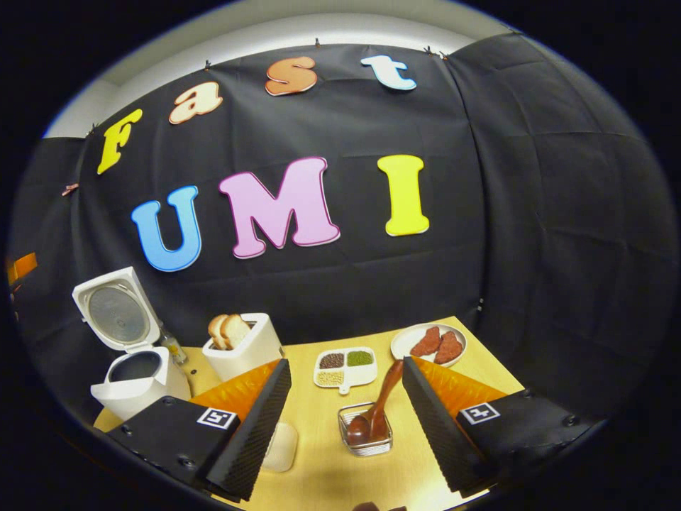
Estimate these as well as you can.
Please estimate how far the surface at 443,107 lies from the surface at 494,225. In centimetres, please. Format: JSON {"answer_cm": 55.7}
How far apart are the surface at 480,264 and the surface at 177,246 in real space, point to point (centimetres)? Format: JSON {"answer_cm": 112.0}
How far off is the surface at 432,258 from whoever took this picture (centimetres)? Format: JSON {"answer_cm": 72.8}
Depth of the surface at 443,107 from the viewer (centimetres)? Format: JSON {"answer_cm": 63.7}
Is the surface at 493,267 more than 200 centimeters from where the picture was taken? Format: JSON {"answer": false}
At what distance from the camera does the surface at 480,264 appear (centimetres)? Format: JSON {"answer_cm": 74.9}
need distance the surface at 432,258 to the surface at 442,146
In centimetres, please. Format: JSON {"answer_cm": 45.9}
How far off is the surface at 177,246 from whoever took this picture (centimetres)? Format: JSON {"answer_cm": 66.5}
